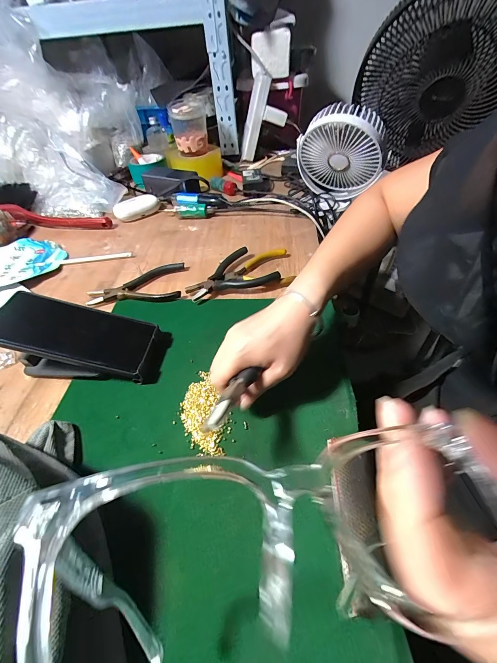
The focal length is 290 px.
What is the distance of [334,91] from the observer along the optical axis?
1047 millimetres

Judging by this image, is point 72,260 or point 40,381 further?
point 72,260

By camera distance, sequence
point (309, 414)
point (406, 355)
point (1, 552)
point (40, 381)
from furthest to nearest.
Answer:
point (406, 355), point (40, 381), point (309, 414), point (1, 552)

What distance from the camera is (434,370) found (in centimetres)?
38.7

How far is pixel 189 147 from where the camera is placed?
67.2 cm

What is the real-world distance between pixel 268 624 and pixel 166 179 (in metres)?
0.700

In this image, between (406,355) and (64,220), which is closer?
(64,220)

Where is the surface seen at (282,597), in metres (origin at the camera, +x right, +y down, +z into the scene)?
(0.024, 0.186, 0.204)

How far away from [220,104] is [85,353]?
716mm

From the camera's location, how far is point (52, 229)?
608 mm

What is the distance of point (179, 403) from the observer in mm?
308

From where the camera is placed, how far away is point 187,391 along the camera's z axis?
0.315m

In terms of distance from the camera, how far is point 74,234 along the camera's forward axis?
59.5 cm

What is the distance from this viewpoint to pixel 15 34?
2.110ft

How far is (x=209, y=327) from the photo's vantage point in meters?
0.383

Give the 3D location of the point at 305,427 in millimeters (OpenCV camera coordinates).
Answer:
(55, 93, 283)

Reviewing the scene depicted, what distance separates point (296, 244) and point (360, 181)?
0.199m

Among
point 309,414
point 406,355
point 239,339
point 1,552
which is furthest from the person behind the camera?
point 406,355

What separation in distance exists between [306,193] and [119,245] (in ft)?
1.241

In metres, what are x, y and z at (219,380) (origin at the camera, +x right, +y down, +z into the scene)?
(-0.025, 0.042, 0.251)

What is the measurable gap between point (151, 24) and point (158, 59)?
0.686 ft

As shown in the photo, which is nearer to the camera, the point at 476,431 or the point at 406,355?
the point at 476,431

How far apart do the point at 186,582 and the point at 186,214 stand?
558 millimetres
